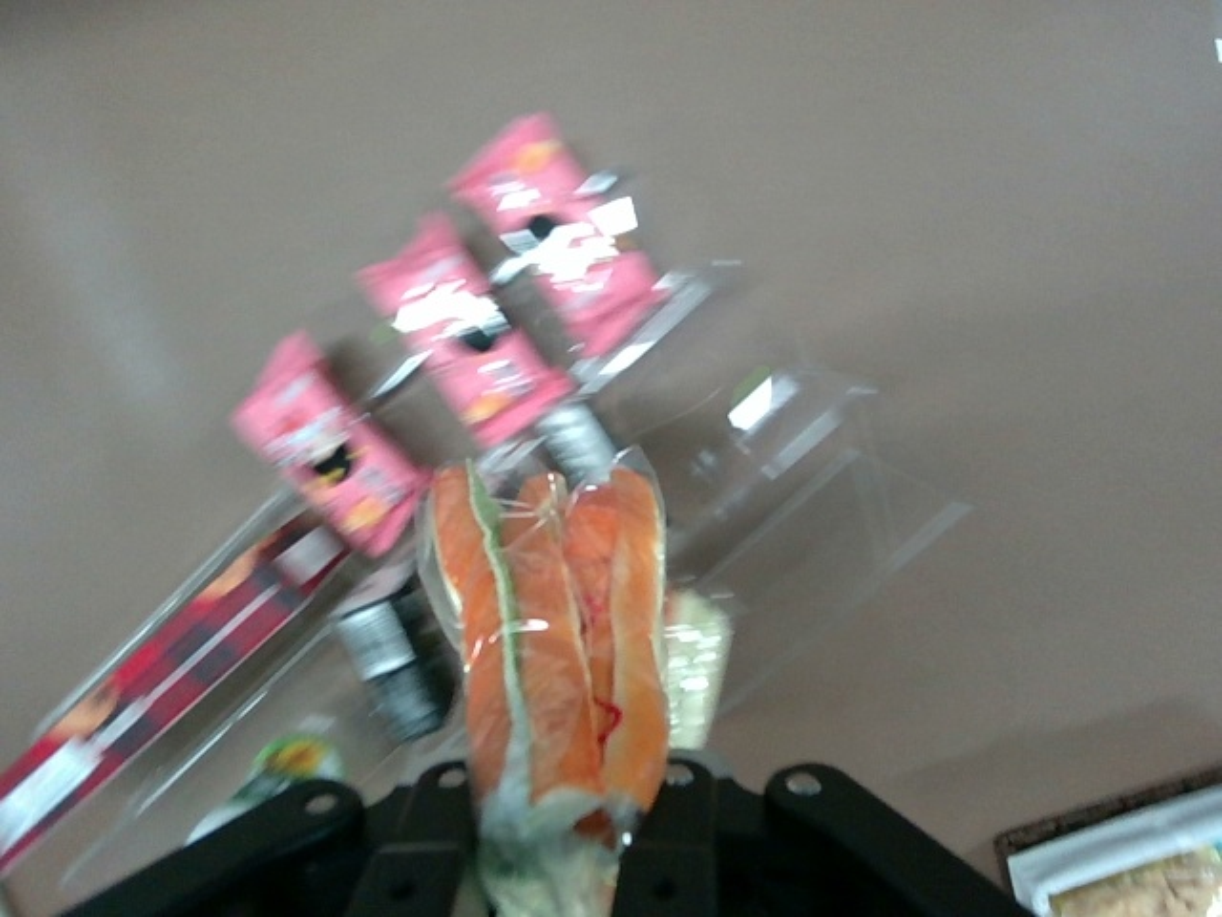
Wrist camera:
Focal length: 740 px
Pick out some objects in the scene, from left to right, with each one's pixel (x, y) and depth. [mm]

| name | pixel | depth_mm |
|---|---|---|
| pink snack packet | [294, 417] | 408 |
| pink snack packet | [489, 373] | 406 |
| pink snack packet | [527, 186] | 390 |
| clear plastic container | [785, 514] | 491 |

